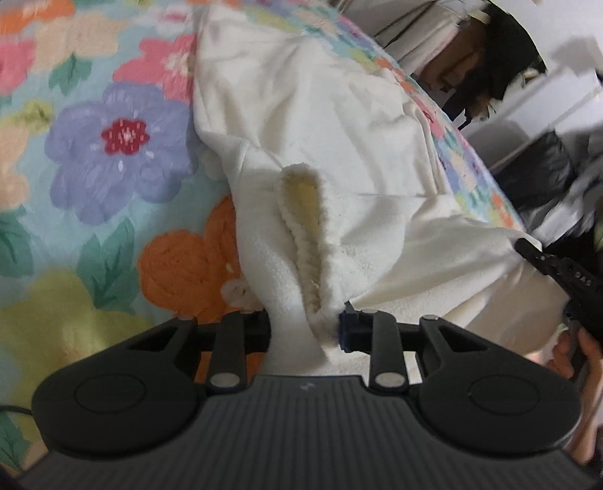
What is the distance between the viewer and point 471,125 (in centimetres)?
126.1

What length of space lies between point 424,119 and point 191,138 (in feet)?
1.67

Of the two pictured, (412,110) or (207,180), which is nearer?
(207,180)

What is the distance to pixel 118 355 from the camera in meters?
0.06

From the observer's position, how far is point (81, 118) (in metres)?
0.18

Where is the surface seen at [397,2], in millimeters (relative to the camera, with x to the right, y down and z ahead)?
(487, -1244, 1045)

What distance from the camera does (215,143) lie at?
22.6 centimetres

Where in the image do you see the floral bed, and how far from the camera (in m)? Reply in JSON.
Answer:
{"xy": [94, 151], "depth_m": 0.185}

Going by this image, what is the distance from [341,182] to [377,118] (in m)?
0.21

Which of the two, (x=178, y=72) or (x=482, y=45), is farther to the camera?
(x=482, y=45)

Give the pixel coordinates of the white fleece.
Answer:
[302, 158]

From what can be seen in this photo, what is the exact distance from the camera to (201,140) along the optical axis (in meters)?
0.25

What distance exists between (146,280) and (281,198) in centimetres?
11.6

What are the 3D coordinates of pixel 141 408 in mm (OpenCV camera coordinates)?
(-36, 38, 45)

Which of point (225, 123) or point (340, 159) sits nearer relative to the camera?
point (225, 123)

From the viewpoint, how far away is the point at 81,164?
174 millimetres

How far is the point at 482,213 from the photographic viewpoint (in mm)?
614

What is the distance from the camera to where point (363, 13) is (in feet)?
3.81

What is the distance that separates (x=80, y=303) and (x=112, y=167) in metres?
0.12
